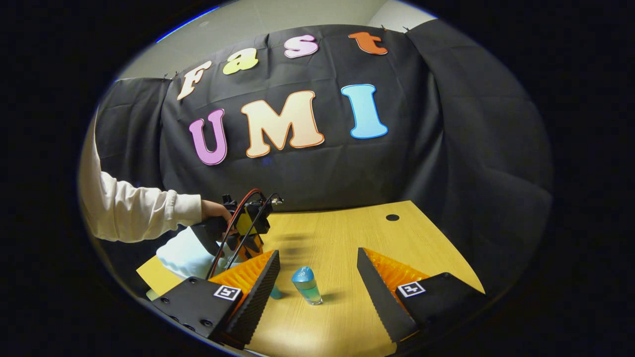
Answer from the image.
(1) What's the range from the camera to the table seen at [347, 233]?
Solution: 56 cm
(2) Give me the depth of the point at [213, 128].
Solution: 66 cm
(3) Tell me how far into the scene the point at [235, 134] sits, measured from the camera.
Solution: 68 cm
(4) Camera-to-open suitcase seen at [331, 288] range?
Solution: no open suitcase in view
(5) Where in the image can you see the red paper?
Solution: no red paper in view
